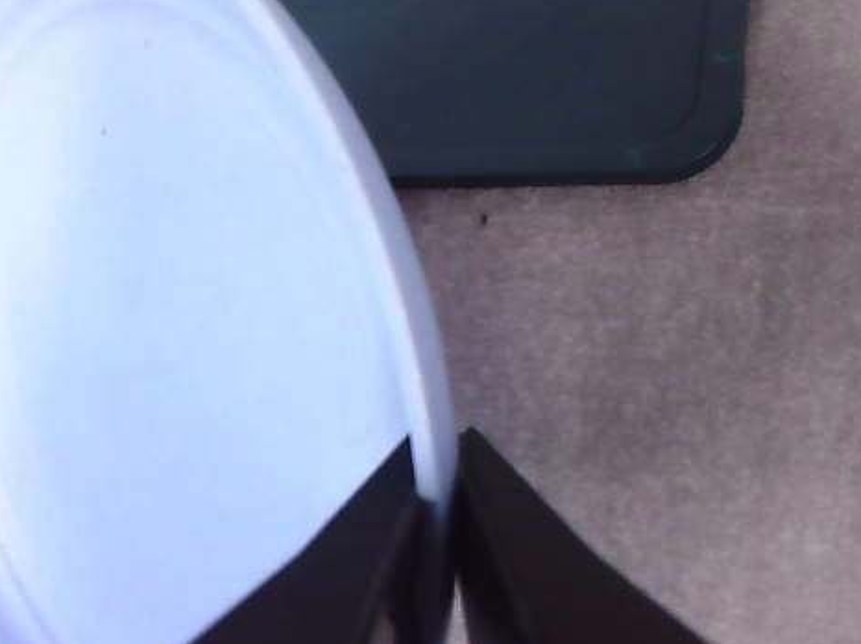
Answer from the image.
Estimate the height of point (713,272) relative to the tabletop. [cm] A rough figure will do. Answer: approximately 0 cm
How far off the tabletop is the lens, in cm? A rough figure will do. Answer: approximately 25 cm
